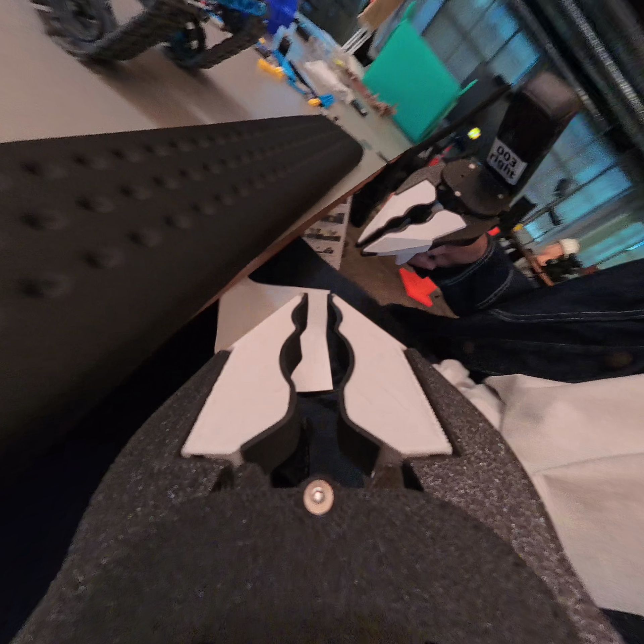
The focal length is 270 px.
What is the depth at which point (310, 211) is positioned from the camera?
0.293 metres

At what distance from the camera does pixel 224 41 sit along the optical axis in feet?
0.857

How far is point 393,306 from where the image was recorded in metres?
0.446

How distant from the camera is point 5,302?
0.082 m

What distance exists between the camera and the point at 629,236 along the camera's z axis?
472.2 centimetres

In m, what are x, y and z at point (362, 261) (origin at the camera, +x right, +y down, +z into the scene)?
(0.294, -0.438, 1.946)

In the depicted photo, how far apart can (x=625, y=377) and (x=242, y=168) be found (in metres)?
0.372

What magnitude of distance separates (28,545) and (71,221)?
117 millimetres

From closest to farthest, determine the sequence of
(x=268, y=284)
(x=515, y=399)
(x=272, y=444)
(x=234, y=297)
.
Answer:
1. (x=272, y=444)
2. (x=234, y=297)
3. (x=268, y=284)
4. (x=515, y=399)

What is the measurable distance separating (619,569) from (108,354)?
1.050 feet

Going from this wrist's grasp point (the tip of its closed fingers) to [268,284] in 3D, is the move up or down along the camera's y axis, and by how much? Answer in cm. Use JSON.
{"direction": "up", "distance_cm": 2.0}

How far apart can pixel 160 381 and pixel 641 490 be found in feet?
1.063

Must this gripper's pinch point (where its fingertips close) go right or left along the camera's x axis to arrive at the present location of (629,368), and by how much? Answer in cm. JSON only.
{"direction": "right", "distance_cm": 29.7}

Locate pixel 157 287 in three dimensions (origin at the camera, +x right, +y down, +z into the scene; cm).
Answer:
(-6.9, -1.4, 11.4)

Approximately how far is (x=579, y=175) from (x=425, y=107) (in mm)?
5893

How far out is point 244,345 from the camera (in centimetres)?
9.6

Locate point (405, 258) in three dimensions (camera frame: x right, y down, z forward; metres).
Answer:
(0.088, -0.068, 0.287)

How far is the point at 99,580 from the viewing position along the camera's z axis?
0.042 m

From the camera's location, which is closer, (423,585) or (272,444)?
(423,585)

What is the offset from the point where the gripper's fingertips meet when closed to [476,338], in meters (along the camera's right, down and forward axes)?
(0.213, 0.037, 0.219)

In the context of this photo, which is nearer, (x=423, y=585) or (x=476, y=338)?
(x=423, y=585)

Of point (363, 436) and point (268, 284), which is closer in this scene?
point (363, 436)

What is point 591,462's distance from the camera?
21.0cm

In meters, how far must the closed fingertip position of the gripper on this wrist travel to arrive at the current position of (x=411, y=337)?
0.274

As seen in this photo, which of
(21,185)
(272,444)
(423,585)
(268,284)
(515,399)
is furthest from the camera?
(515,399)

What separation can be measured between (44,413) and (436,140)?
3.991 ft

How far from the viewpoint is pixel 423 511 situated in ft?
0.162
